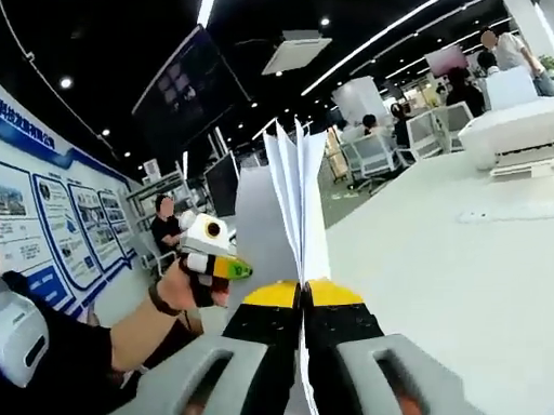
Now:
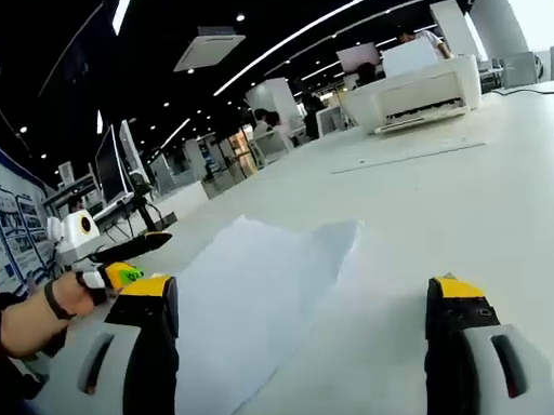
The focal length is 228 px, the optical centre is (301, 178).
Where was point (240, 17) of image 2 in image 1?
[325, 21]
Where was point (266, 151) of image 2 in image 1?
[364, 155]
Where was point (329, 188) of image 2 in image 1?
[459, 242]
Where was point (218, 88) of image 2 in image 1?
[305, 88]
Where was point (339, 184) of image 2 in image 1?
[467, 239]
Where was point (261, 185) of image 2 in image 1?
[386, 218]
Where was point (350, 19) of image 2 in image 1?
[429, 17]
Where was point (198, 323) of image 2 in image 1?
hidden
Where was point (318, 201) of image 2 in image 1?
[453, 257]
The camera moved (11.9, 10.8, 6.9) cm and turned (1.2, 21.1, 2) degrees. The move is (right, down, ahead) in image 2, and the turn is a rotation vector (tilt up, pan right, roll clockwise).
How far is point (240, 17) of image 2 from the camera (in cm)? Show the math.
In image 1: (325, 21)
Lens distortion: too large to triangulate
Depth by eye ≈ 251.2 cm
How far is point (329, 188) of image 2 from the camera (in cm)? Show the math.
In image 1: (459, 242)
Lens distortion: too large to triangulate
Depth by eye ≈ 37.0 cm
